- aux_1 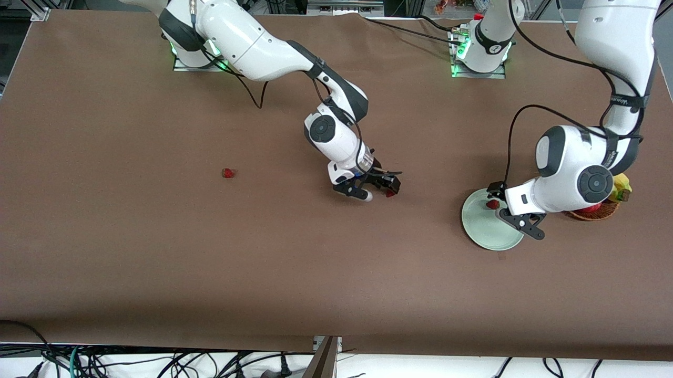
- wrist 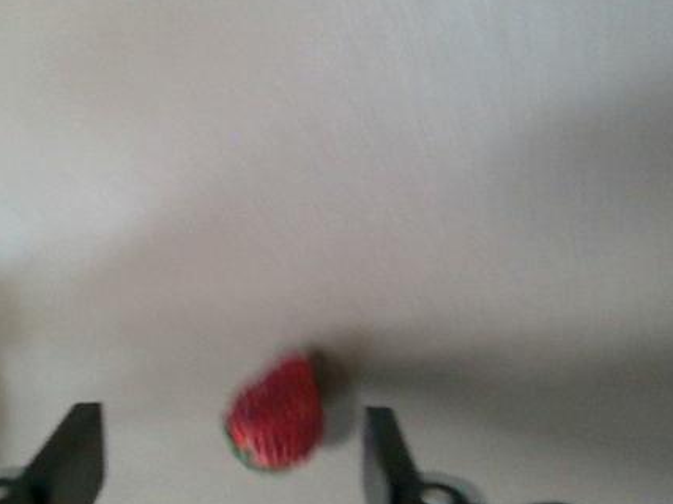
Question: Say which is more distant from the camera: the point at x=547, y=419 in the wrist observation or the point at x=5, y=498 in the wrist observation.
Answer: point at x=547, y=419 in the wrist observation

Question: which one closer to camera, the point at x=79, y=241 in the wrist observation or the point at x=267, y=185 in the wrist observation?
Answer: point at x=267, y=185 in the wrist observation

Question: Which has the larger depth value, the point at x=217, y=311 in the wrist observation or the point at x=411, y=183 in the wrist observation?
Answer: point at x=217, y=311 in the wrist observation

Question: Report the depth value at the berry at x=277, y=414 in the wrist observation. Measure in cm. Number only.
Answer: 18.1

